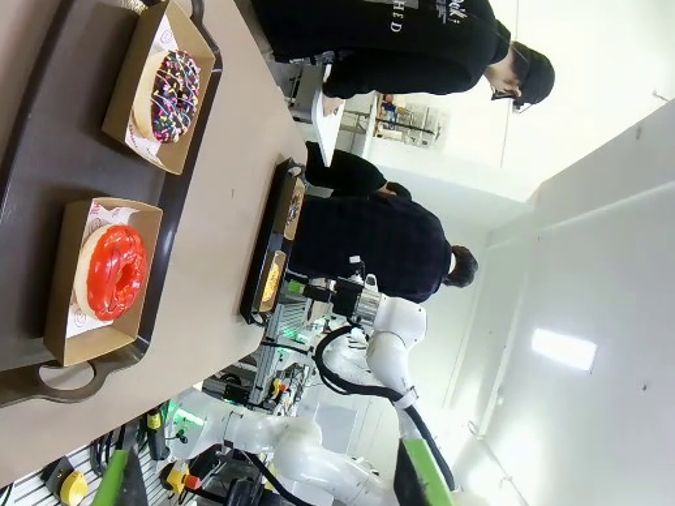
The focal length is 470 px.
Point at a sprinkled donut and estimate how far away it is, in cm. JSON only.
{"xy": [170, 81], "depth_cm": 39.8}
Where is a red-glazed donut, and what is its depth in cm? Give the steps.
Location: (117, 260)
Edges: (110, 320), (123, 224)
Size in pixels = sqrt((123 - 110)**2 + (320 - 224)**2) = 97 px
Real size ~ 8.9 cm
Distance = focal length * real size / size in pixels = 470 * 8.9 / 97 = 43.1 cm
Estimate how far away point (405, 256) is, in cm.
152.5
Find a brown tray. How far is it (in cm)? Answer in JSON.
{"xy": [60, 162], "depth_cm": 34.2}
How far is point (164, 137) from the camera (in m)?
0.43
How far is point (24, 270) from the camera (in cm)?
33.6
